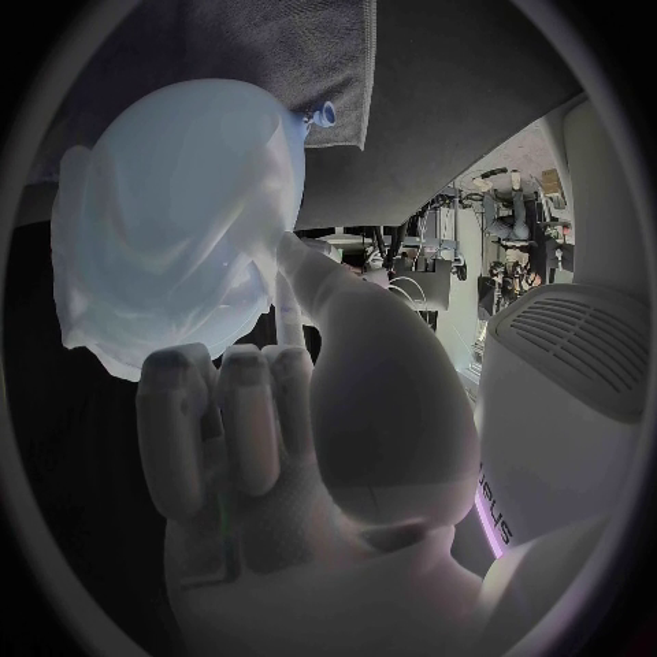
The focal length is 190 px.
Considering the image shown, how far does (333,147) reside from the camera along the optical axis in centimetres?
18.6

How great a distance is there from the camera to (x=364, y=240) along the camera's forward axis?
137.6 cm

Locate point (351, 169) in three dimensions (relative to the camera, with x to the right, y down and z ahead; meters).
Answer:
(0.042, -0.194, 0.239)

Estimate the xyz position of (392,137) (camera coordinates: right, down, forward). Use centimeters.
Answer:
(7.9, -17.6, 16.0)

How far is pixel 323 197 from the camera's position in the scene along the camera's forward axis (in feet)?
1.16

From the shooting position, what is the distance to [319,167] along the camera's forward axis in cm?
23.6

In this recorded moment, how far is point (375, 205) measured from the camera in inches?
15.48

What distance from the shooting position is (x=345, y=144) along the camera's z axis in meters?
0.17

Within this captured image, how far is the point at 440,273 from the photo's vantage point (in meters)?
1.07

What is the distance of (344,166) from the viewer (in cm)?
23.3

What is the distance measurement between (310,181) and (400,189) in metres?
0.17

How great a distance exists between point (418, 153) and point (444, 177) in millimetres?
78

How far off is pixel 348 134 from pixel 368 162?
0.07 meters

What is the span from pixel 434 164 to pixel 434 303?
109.8 centimetres

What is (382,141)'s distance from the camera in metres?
0.17

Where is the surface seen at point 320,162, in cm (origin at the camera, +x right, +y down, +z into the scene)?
(-0.3, -18.9, 22.1)

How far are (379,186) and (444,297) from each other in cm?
106.3
